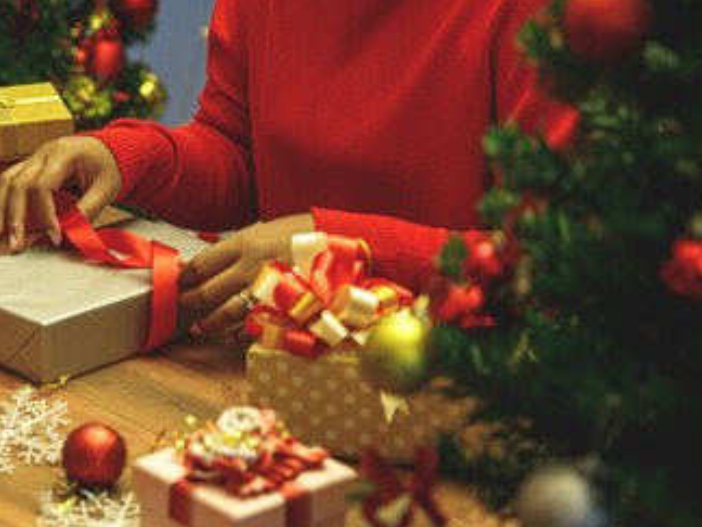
From this vantage point, how far off is the gold gift box at <345, 404>? Tell me briefly.

Its depth is about 6.9 feet.

Determine the length of the gold gift box at <345, 404>. Tell me briefly.

Roughly 0.7 feet at its longest.

